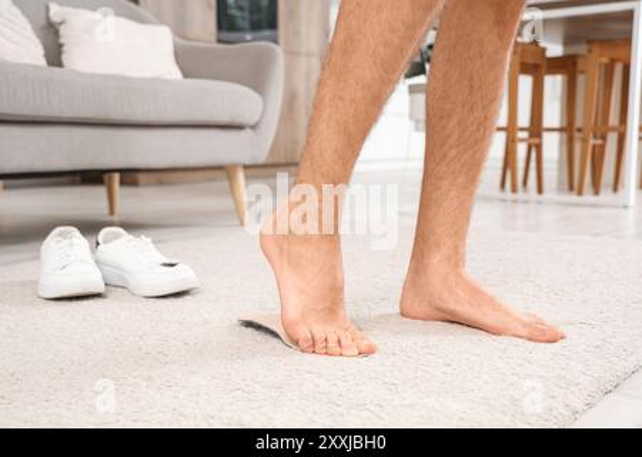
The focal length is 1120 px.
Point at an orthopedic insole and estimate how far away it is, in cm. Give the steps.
Location: (271, 327)
Endpoints: (241, 317), (364, 357)
Apparent size = sqrt((364 - 241)**2 + (357 - 317)**2) = 129 px
Real size ~ 20.9 cm
Depth = focal length * real size / apparent size = 1120 * 20.9 / 129 = 181.5 cm
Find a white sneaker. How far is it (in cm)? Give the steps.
Location: (140, 266)
Endpoints: (97, 246), (196, 287)
Apparent size = sqrt((196 - 97)**2 + (287 - 246)**2) = 107 px
Real size ~ 20.6 cm
Depth = focal length * real size / apparent size = 1120 * 20.6 / 107 = 215.6 cm
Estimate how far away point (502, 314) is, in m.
1.81
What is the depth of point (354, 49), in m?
1.69
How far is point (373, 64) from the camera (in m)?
1.68
